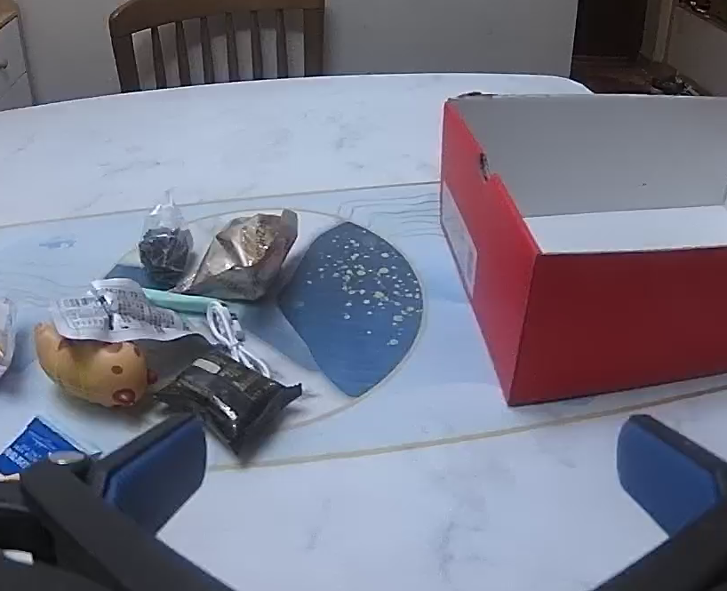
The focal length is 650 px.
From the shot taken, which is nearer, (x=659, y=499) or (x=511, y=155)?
(x=659, y=499)

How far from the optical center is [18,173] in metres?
0.639

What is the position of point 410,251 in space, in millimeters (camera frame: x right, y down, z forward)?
(36, -34, 509)

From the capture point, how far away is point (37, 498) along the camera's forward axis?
0.255 feet

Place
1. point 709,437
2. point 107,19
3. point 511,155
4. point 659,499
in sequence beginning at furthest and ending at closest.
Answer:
point 107,19 > point 511,155 > point 709,437 > point 659,499

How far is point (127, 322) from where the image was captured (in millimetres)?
377

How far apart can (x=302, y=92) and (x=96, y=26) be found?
81.3cm

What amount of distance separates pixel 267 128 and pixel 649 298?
1.572 feet

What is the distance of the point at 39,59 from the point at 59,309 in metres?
1.224

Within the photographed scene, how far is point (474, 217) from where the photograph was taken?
0.422m

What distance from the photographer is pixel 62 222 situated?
55.6 centimetres

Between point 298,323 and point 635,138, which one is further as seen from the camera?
point 635,138

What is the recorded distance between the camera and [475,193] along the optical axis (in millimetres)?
417

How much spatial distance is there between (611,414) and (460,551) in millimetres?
132

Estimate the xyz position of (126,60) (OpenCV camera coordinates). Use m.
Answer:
(-0.487, -0.467, 1.223)

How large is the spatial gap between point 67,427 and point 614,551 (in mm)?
317

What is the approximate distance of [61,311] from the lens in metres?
0.368

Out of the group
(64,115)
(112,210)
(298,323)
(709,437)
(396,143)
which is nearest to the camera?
(709,437)

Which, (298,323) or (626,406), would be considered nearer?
(626,406)

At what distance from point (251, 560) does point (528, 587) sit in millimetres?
133

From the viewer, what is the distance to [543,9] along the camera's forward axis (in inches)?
55.38

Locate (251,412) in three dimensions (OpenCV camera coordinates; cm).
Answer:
(-6.1, 6.3, 35.0)

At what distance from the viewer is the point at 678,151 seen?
0.517 meters
